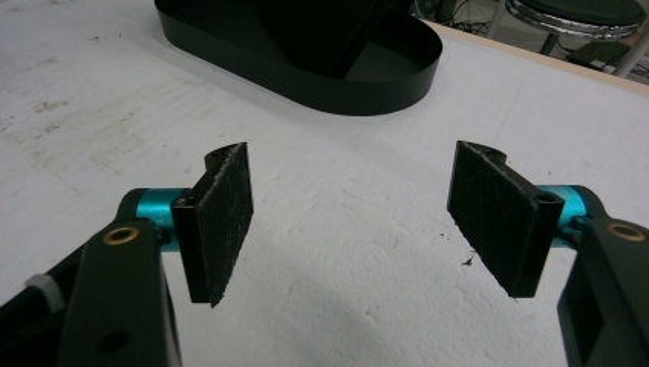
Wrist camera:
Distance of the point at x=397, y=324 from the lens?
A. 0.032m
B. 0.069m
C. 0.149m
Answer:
C
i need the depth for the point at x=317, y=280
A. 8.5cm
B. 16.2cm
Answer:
B
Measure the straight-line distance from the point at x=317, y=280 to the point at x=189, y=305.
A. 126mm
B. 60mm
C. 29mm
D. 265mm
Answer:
B
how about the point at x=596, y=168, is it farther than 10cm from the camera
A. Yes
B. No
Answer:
A
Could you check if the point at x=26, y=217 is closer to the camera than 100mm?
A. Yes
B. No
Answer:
B
